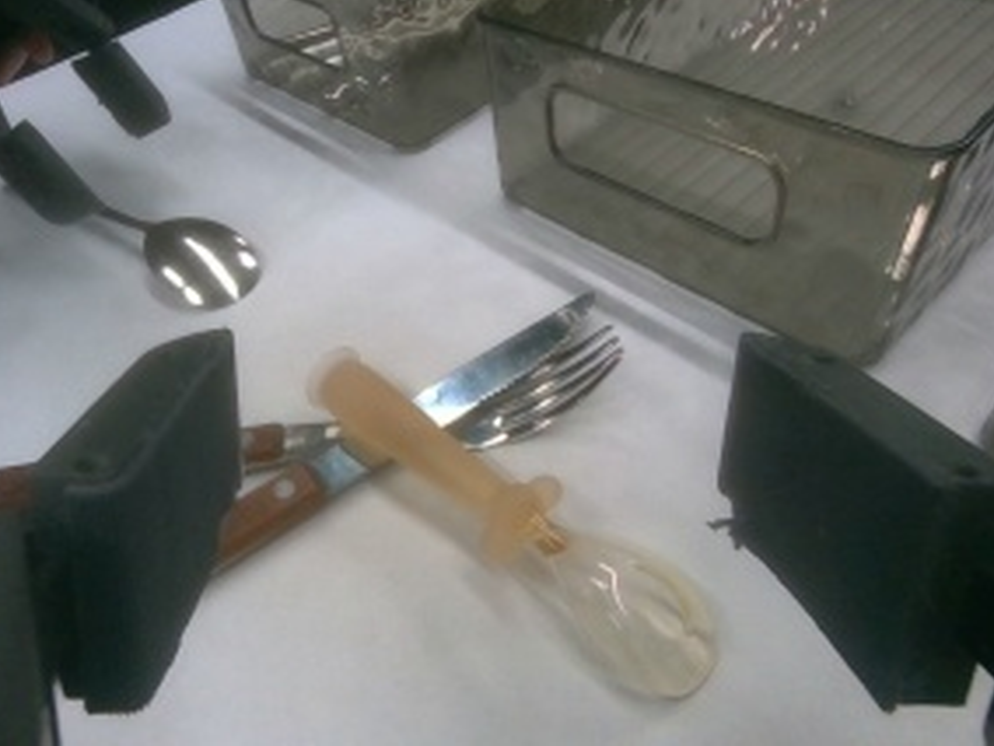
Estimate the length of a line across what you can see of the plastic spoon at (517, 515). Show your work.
Physical size ≈ 2.5 cm
Opposite edges: (485, 552), (551, 479)
Size in the image = √((551 − 485)² + (552 − 479)²) = 98 px
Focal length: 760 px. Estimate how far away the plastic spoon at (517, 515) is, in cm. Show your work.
Depth = focal length × physical size / size in the image = 760 × 2.5 / 98 = 19.4 cm
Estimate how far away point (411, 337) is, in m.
0.263
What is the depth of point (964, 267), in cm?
24.3
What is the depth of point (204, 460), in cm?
8.7
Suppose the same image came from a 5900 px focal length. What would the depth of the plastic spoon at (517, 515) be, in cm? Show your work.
Depth = focal length × physical size / size in the image = 5900 × 2.5 / 98 = 150.5 cm
